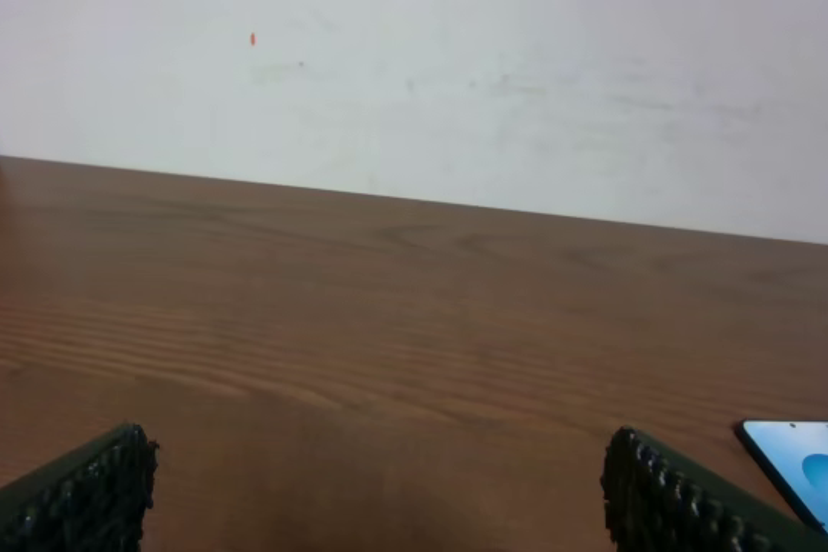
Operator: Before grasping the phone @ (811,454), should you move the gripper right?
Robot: yes
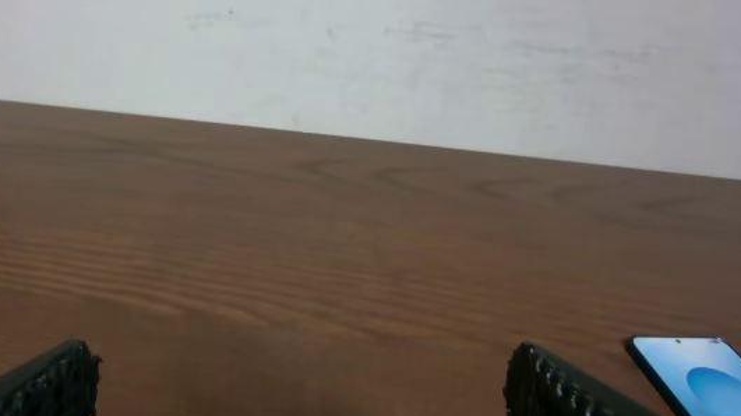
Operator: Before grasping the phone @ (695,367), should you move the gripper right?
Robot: yes
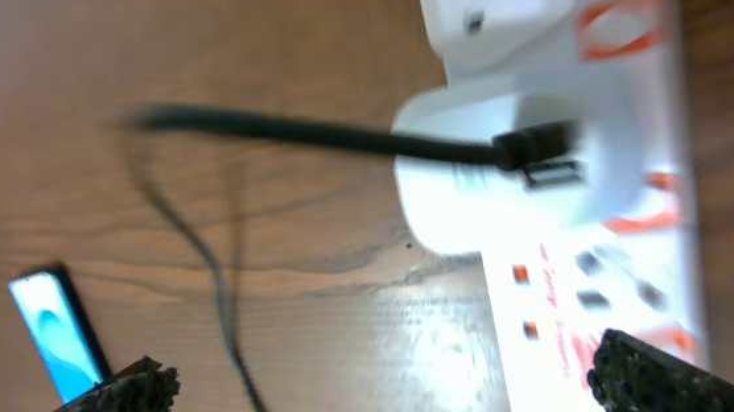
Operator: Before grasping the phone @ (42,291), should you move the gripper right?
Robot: no
